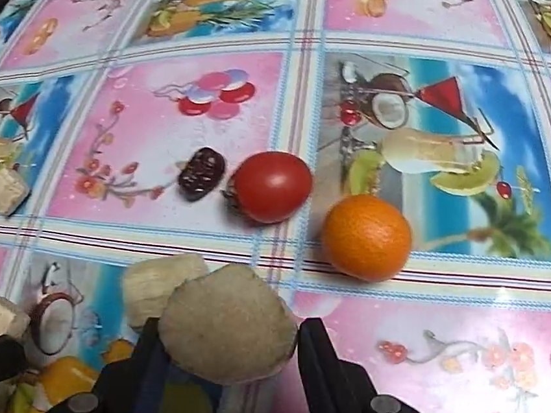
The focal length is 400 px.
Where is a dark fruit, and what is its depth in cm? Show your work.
Location: (204, 170)
Opposite edges: (185, 197), (218, 152)
Span in the image = √((218 - 185)² + (197 - 152)²) = 56 px
Actual span ≈ 2.6 cm
Distance = focal length · actual span / span in the image = 400 · 2.6 / 56 = 18.6 cm
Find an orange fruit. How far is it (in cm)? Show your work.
Location: (367, 237)
Opposite edges: (351, 275), (382, 199)
Span in the image = √((382 - 351)² + (275 - 199)²) = 82 px
Actual span ≈ 2.9 cm
Distance = focal length · actual span / span in the image = 400 · 2.9 / 82 = 14.1 cm
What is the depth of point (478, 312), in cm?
13.7
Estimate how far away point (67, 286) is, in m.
0.192
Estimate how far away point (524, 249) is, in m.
0.140
